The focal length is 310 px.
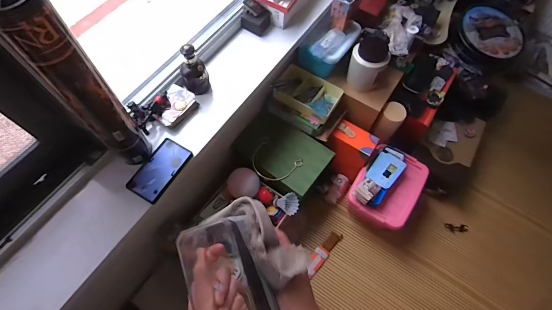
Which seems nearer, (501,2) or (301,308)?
(301,308)

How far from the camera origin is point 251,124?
97.3 cm

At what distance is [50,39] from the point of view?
1.195 ft

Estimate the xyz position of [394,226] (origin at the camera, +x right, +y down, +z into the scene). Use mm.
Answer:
(359, 216, 939)

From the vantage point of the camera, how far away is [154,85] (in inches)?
27.52

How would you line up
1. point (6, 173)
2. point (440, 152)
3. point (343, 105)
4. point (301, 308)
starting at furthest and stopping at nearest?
point (440, 152) > point (343, 105) > point (6, 173) > point (301, 308)

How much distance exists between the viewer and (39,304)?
2.029 feet

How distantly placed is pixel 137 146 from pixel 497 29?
1.287 meters

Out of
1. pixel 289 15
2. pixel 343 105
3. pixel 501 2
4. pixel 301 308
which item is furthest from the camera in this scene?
pixel 501 2

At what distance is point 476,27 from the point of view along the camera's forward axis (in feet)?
3.728

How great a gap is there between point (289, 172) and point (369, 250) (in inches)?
16.47

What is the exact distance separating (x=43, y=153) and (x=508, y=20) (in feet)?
4.959

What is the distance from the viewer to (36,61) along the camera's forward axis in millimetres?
392

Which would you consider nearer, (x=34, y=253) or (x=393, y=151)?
(x=34, y=253)

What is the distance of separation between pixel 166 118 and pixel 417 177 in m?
0.795

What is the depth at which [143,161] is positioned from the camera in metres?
0.663

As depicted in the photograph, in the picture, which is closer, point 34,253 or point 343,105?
point 34,253

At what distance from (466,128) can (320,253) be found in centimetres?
70.8

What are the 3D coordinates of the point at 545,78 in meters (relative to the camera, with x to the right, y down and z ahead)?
(1.118, -0.316, 1.287)

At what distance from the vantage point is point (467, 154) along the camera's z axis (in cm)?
111.4

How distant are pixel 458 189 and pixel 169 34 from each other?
114.9 centimetres

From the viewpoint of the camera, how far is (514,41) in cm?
114.7

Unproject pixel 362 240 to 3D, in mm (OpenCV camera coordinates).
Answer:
(302, 296, 1078)
